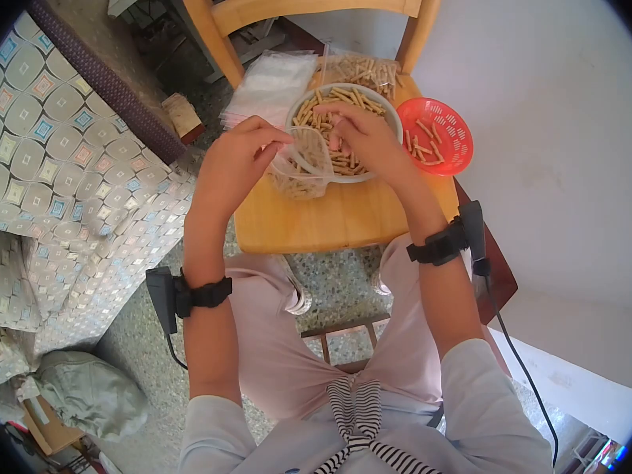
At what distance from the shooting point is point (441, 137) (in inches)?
16.30

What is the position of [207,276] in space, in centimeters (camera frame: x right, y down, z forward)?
(-11.6, 4.3, 24.0)

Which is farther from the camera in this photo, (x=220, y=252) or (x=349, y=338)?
(x=349, y=338)

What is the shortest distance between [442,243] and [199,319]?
29.2 cm

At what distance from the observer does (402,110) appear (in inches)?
15.28

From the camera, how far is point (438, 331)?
0.271 meters

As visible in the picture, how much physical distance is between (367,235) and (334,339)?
557 mm

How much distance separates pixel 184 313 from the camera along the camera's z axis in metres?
0.225

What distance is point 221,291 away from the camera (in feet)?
0.842

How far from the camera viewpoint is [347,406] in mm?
311

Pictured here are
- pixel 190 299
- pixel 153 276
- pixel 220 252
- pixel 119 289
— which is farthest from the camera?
pixel 119 289

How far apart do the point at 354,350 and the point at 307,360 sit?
0.510 metres

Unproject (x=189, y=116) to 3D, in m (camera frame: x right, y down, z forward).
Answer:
(-0.278, -0.263, 0.432)

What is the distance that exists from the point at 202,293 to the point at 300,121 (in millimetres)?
307

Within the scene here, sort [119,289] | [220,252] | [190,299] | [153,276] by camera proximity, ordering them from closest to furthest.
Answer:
[153,276], [190,299], [220,252], [119,289]

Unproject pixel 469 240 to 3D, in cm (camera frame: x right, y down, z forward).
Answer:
(18.3, 0.5, 24.8)

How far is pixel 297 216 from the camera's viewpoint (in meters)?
0.426

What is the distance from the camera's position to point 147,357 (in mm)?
875

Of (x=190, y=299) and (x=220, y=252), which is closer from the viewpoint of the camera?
(x=190, y=299)

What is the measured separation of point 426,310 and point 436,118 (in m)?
0.377

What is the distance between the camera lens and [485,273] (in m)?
0.253

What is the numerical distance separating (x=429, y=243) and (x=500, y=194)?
2.174ft
